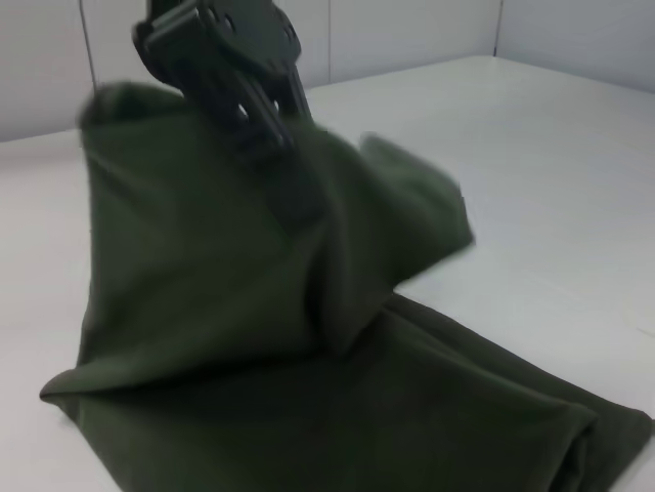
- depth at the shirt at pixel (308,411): 36.4 cm
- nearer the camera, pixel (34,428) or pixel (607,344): pixel (34,428)
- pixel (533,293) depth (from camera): 47.5 cm
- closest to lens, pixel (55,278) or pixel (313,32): pixel (55,278)
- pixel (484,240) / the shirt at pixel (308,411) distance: 26.1 cm
